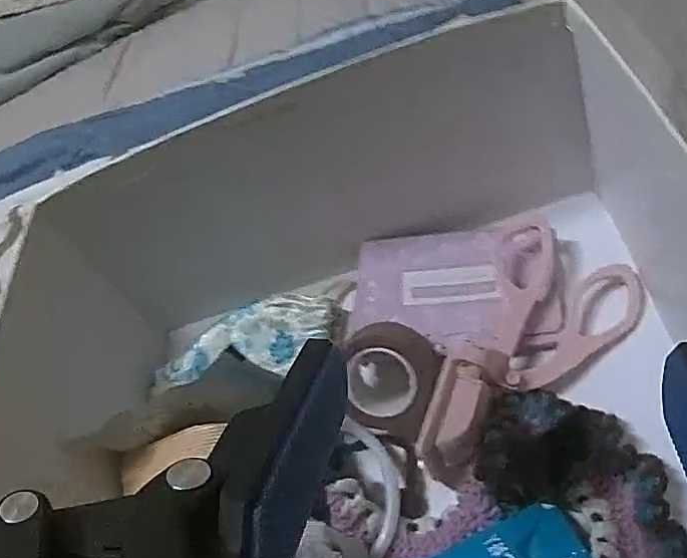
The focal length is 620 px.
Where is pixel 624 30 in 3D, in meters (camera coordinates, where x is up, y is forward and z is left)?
(0.174, 0.376, -0.192)

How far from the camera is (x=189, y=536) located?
0.245ft

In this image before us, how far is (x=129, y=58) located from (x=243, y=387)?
20.01 inches

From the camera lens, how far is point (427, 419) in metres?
0.227

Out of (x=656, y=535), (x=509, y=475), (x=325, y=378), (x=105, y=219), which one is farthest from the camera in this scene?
(x=105, y=219)

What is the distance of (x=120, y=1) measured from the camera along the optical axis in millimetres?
633

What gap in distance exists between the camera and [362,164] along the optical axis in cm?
26.8

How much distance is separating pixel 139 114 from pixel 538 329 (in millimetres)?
376

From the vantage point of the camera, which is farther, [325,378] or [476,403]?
[476,403]

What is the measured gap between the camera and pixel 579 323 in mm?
251

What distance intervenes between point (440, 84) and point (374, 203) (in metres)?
0.069

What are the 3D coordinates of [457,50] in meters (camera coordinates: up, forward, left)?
(0.088, 0.225, -0.042)

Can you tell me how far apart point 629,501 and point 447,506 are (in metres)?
0.071

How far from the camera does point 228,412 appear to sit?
0.244 meters

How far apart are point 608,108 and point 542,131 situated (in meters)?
0.047

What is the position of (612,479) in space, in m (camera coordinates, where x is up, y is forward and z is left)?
(-0.077, 0.205, -0.094)

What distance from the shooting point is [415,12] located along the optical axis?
45.3 cm

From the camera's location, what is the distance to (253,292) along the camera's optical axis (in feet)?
1.079

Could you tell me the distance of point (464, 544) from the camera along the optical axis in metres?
0.204

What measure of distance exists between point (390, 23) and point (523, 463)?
1.182 ft

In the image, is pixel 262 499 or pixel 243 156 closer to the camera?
pixel 262 499

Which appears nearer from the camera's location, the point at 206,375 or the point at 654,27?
the point at 206,375

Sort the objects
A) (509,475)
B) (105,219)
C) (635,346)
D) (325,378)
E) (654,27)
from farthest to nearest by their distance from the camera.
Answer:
(654,27), (105,219), (635,346), (509,475), (325,378)
